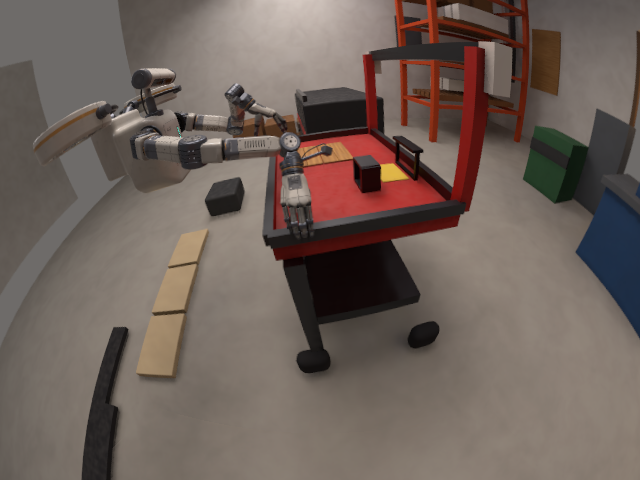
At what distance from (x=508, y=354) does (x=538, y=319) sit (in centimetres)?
37.5

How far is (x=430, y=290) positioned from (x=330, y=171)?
3.155 feet

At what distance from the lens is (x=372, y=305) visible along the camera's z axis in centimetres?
99.2

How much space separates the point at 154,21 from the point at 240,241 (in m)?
5.119

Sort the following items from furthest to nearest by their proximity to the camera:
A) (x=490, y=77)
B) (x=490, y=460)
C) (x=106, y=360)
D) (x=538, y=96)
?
(x=538, y=96)
(x=106, y=360)
(x=490, y=460)
(x=490, y=77)

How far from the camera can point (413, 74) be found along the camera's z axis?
13.945ft

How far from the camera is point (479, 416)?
0.769 metres

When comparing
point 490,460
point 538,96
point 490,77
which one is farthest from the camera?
point 538,96

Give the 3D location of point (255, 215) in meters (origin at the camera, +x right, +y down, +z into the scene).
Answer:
(-0.618, -0.235, 2.295)

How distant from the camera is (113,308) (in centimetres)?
151.2

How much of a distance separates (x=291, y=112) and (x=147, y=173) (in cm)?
448.5

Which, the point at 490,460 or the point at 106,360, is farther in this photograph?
the point at 106,360

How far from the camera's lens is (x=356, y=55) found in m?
3.934

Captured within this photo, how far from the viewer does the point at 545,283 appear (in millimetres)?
1230

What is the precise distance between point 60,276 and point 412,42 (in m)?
7.343

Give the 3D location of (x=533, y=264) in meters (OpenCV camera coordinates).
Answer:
(1.637, 0.188, 1.381)

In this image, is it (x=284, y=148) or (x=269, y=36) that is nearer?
(x=284, y=148)

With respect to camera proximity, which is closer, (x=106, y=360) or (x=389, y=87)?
(x=106, y=360)

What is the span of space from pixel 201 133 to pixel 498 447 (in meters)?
6.024

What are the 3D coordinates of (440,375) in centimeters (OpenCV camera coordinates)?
(59.5, 66.9, 98.6)

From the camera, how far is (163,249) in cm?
206.2

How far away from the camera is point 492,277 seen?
1.381 meters

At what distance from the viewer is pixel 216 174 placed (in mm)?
3355
